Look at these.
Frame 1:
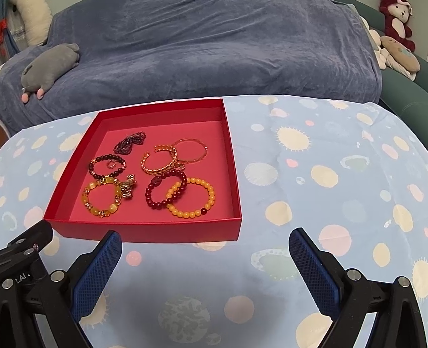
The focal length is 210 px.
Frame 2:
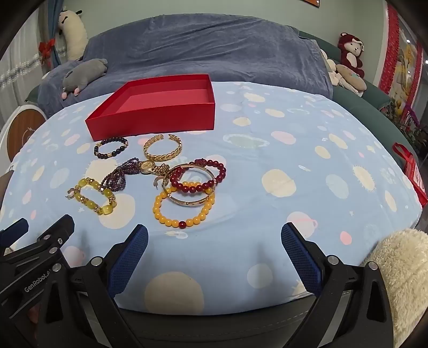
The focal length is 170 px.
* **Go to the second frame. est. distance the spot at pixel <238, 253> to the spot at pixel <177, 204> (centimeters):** 8
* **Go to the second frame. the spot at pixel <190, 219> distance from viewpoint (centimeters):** 16
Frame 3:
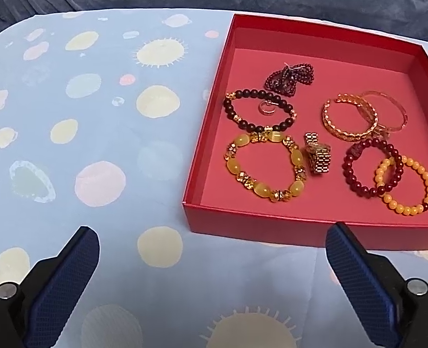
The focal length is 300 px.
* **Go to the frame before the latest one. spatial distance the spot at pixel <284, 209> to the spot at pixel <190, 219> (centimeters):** 10
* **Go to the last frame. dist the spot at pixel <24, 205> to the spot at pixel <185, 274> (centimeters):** 16
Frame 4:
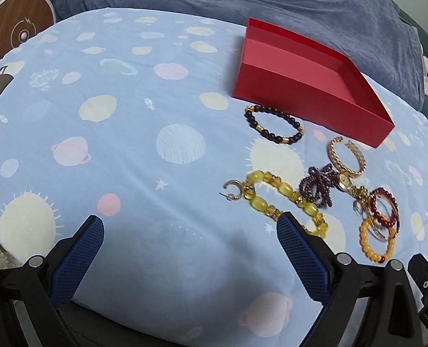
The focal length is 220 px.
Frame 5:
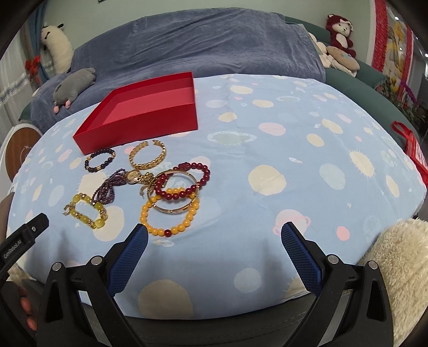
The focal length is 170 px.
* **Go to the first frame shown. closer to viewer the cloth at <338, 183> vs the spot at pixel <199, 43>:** cloth at <338, 183>
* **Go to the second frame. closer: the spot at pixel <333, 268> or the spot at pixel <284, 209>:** spot at pixel <333, 268>
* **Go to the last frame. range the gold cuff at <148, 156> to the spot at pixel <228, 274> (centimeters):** 19
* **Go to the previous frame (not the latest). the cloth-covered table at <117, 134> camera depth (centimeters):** 19
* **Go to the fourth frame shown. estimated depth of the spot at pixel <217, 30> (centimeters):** 39
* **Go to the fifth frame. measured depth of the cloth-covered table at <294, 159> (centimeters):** 21
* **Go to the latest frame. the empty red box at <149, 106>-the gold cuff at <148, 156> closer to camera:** gold cuff
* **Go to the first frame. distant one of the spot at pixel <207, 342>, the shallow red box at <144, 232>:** shallow red box at <144, 232>
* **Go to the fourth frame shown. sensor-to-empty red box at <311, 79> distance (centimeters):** 34
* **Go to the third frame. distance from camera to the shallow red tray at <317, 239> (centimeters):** 20
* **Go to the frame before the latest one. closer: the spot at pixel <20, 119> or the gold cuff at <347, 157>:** spot at pixel <20, 119>
